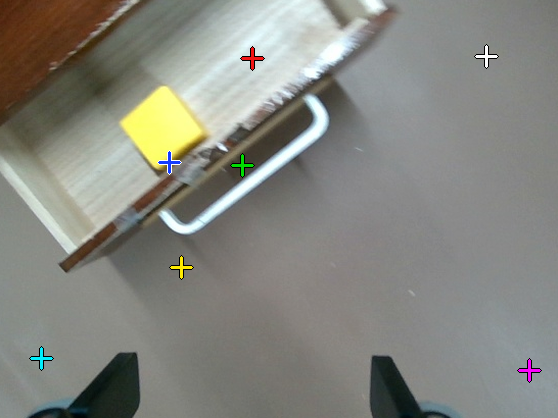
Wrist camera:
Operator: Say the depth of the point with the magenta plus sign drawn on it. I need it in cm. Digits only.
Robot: 48.1
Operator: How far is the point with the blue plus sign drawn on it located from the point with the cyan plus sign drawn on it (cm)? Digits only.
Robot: 38.0
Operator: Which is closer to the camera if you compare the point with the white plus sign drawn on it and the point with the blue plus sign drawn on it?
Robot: point with the blue plus sign drawn on it
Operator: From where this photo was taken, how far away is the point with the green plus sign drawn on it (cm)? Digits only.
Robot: 49.0
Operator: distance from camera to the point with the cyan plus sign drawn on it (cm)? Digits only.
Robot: 51.6
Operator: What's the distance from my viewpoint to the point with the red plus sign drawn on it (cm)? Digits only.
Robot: 35.8
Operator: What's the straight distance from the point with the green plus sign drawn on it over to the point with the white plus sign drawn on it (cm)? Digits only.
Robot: 31.9
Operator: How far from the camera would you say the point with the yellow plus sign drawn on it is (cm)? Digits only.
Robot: 50.0
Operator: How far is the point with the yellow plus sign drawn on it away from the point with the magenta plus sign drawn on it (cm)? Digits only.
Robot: 45.7
